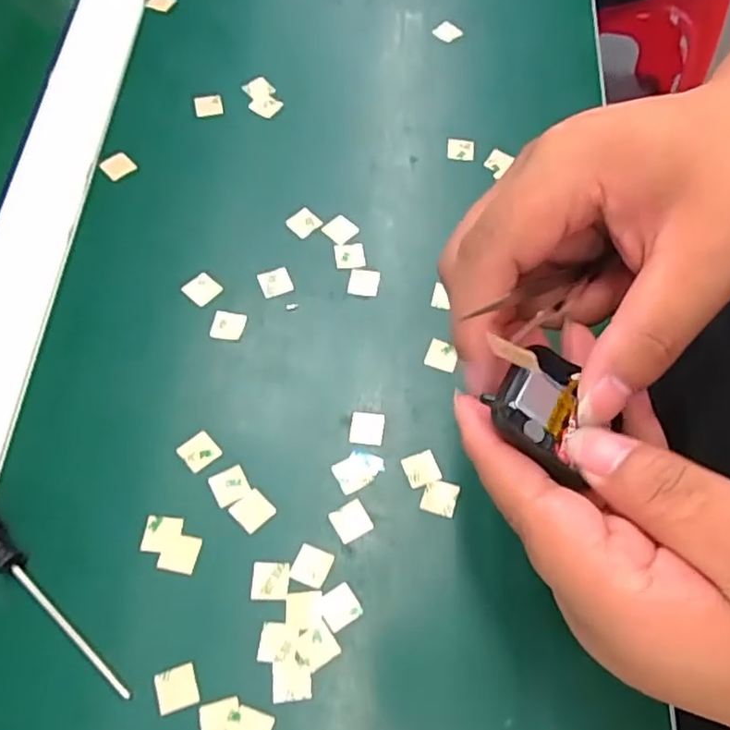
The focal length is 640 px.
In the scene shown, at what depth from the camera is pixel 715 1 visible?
1.074m

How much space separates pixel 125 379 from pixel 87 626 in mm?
116

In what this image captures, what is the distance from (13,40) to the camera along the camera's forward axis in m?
0.452

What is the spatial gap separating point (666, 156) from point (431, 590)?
19.0 cm

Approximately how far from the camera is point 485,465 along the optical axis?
0.619 feet

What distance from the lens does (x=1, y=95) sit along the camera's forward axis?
16.80 inches

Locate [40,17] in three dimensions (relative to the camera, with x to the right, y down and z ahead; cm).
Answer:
(-20.4, -21.8, 46.5)

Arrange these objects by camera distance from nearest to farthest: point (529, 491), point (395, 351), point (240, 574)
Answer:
point (529, 491)
point (240, 574)
point (395, 351)

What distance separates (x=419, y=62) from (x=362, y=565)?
331 millimetres

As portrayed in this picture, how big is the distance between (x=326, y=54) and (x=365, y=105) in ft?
0.175

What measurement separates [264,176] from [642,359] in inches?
10.45

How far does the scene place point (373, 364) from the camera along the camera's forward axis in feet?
1.071

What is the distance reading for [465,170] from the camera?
390 millimetres

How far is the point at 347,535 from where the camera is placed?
28.3 cm

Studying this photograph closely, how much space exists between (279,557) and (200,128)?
0.266 m

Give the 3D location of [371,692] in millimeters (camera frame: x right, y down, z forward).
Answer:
(3, 135, 249)

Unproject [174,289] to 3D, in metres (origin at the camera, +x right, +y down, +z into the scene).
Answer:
(-0.097, -0.037, 0.352)

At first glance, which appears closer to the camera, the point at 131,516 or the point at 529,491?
the point at 529,491

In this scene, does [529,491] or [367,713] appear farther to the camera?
[367,713]

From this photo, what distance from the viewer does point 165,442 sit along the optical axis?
0.310 m

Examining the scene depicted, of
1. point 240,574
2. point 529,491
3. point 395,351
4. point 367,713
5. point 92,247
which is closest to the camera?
point 529,491

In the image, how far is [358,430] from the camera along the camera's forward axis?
1.012ft

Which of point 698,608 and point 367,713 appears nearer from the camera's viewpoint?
point 698,608
